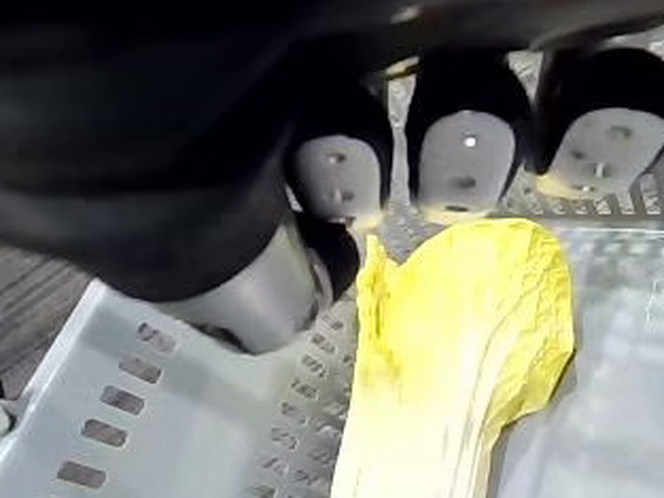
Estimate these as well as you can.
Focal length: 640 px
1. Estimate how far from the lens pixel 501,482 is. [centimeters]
Its depth is about 30.7 cm.
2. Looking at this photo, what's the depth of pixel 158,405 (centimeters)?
Approximately 25.3 cm.
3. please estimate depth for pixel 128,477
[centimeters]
Around 24.6 cm.
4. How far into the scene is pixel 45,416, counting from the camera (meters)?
Close to 0.219 m.
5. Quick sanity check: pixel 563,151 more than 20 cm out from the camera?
No.
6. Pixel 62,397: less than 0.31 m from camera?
Yes.
